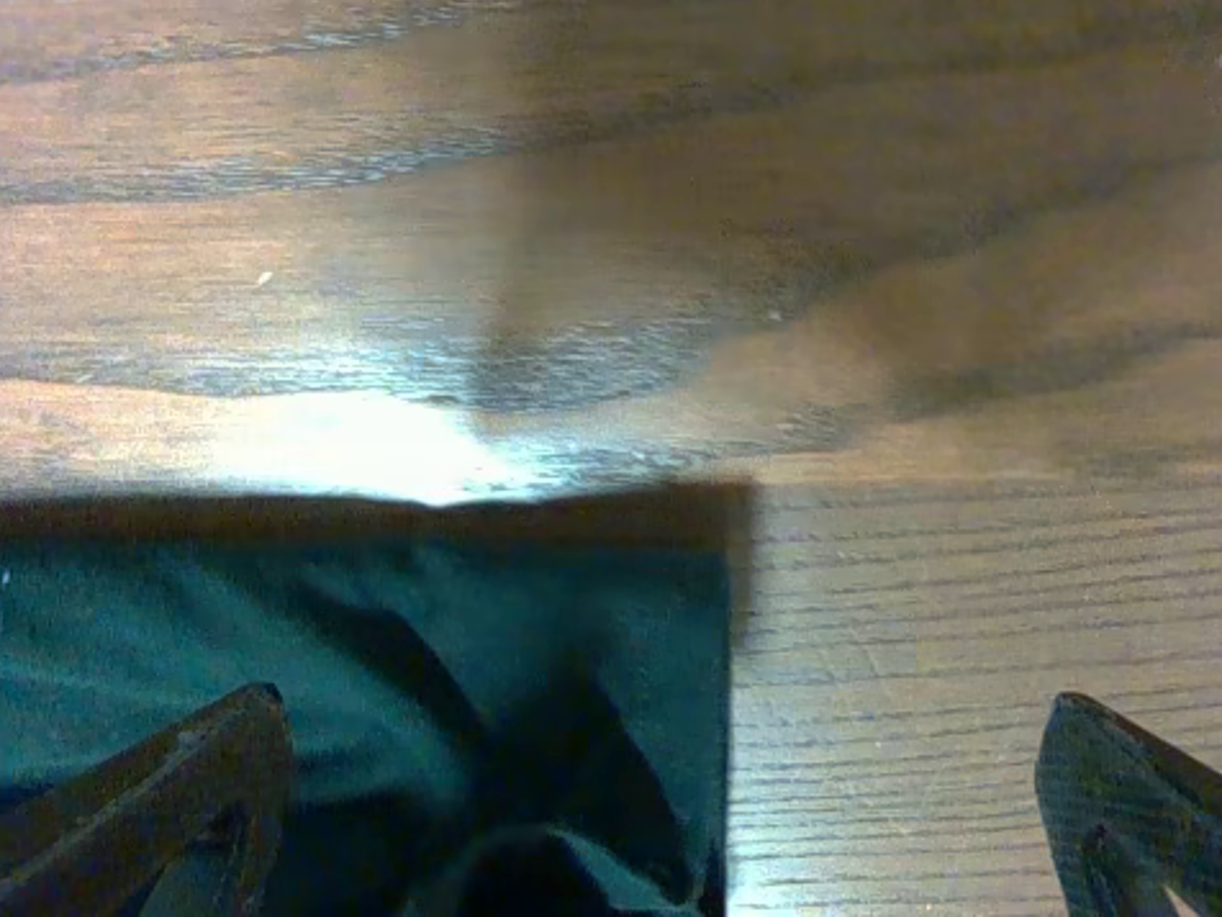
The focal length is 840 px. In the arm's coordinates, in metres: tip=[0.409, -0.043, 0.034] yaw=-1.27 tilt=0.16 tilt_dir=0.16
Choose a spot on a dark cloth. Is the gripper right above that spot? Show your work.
Dark cloth: at (501, 676)
Spot straight below the gripper: (657, 590)
Offset right in the image ≈ -0.027 m
Offset up in the image ≈ -0.018 m
Image right, in the arm's axes = (cos(yaw), sin(yaw)) = (cos(-1.27), sin(-1.27)) = (0.296, -0.955)
Image up, in the arm's axes = (-sin(yaw), cos(yaw)) = (0.955, 0.296)
Move = offset right · image right + offset up · image up = -0.027 · (0.296, -0.955) + (-0.018) · (0.955, 0.296) = (-0.025, 0.020) m
Goal = tip + move = (0.409, -0.043) + (-0.025, 0.020) = (0.384, -0.023) m
Distance to move = √((-0.025)² + 0.020²) = 0.032 m
Lined up (within 0.02 m)? 0.032 ≥ 0.02, so no
